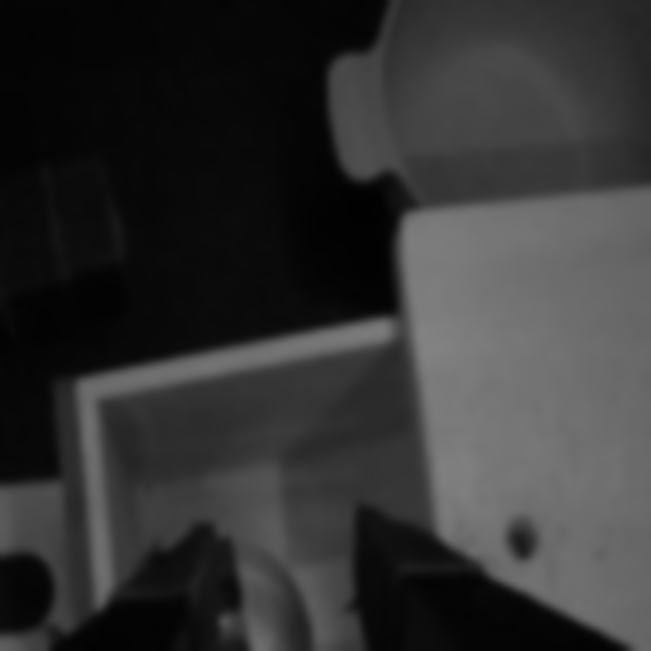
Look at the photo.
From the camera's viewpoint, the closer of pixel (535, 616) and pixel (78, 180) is pixel (535, 616).
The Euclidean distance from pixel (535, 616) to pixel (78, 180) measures 25.3 cm.
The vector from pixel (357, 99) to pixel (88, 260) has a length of 11.2 cm.
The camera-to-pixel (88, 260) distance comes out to 30.6 cm.
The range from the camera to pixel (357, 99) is 33.4 cm.
